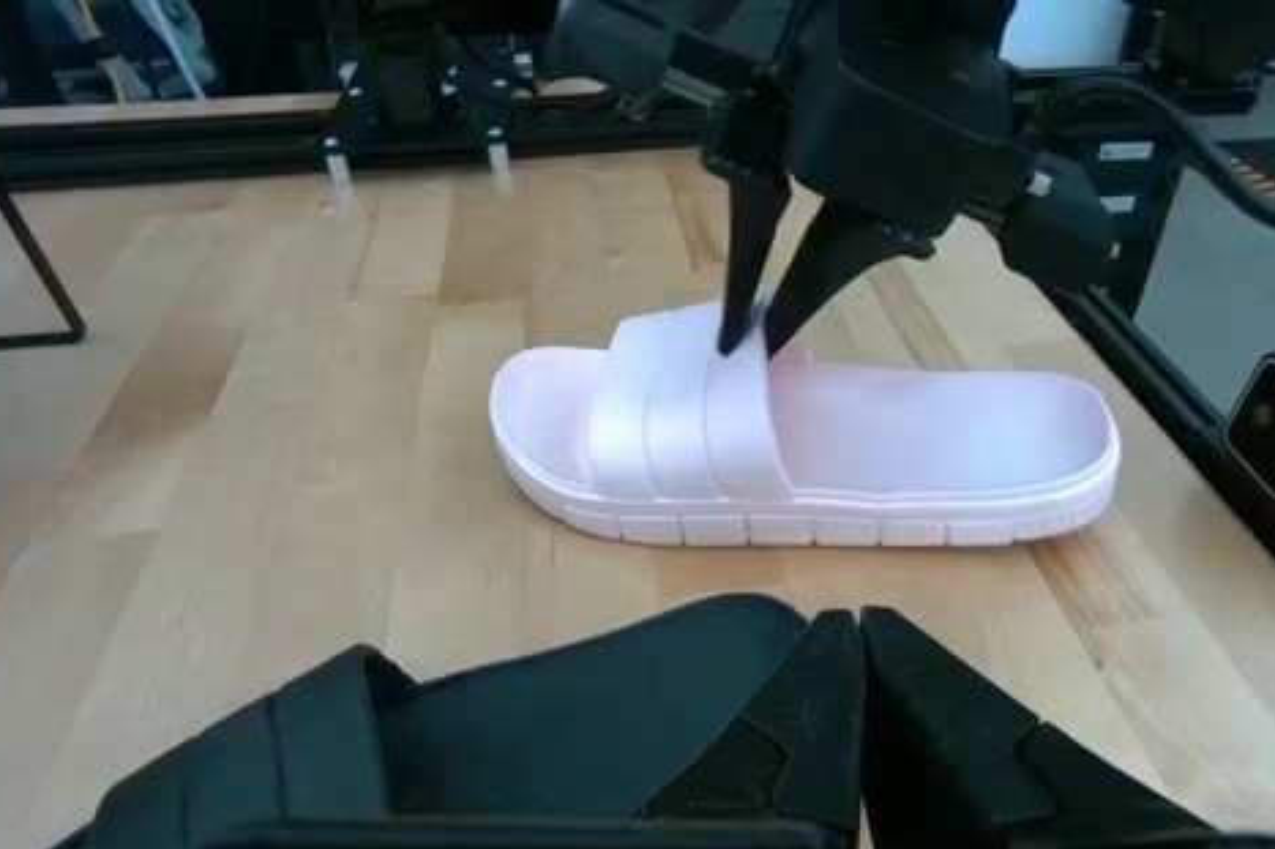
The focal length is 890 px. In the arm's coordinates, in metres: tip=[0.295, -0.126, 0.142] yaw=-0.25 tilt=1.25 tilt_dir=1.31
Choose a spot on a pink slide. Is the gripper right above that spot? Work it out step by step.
Pink slide: pixel (806, 449)
Going straight down, the gripper lands: below the image
Error right in the image ≈ 0.012 m
Error up in the image ≈ 0.205 m
Image right, in the arm's axes = (cos(yaw), sin(yaw)) = (cos(-0.25), sin(-0.25)) = (0.969, -0.247)
Image up, in the arm's axes = (-sin(yaw), cos(yaw)) = (0.247, 0.969)
Move = error right · image right + error up · image up = 0.012 · (0.969, -0.247) + 0.205 · (0.247, 0.969) = (0.062, 0.196) m
Goal = tip + move = (0.295, -0.126) + (0.062, 0.196) = (0.357, 0.070) m
Distance to move = √(0.062² + 0.196²) = 0.206 m
Lined up (within 0.02 m)? 0.206 ≥ 0.02, so no
